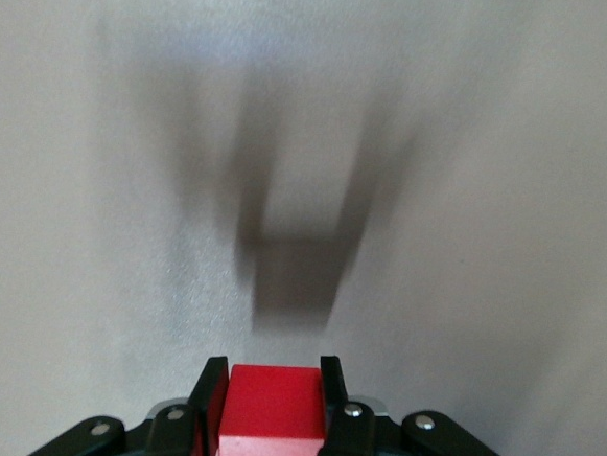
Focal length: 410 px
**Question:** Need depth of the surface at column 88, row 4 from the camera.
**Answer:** Somewhere near 13.4 centimetres.

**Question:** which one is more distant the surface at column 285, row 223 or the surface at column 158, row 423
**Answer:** The surface at column 285, row 223, by depth.

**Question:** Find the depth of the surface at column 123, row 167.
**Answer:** That's 15.8 centimetres.

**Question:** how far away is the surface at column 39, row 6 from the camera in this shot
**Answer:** Looks like 13.3 centimetres.

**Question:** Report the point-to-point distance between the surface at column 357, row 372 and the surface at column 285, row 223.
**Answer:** Around 9.5 centimetres, point to point.

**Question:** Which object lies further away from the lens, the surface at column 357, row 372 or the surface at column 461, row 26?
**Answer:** The surface at column 357, row 372 is further away.

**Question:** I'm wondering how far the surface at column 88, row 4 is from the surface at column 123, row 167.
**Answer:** Around 5.7 centimetres.

